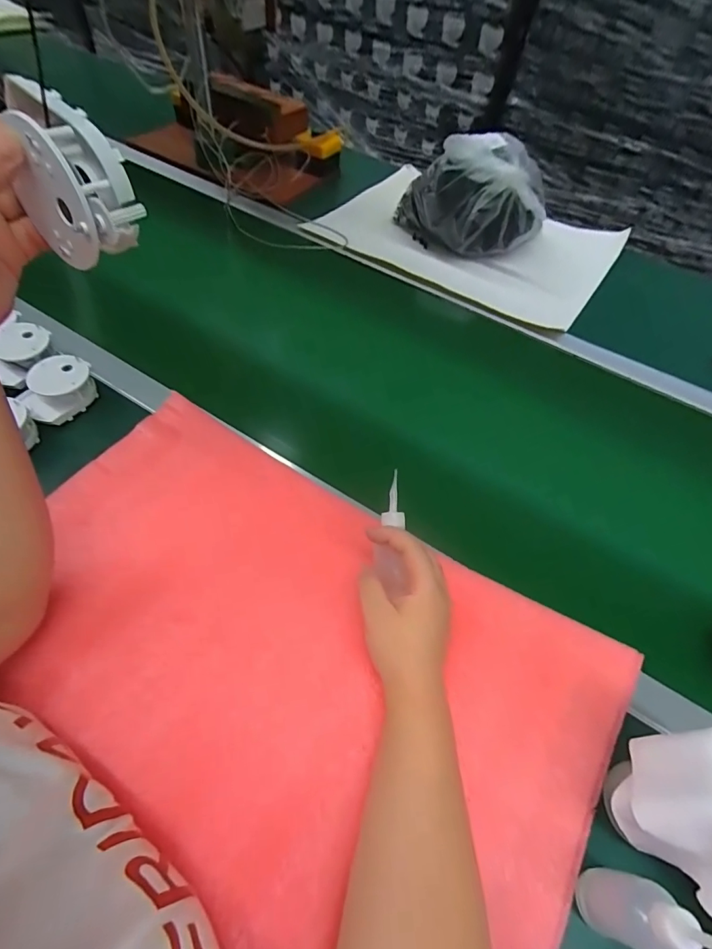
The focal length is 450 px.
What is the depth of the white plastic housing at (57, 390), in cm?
51.2
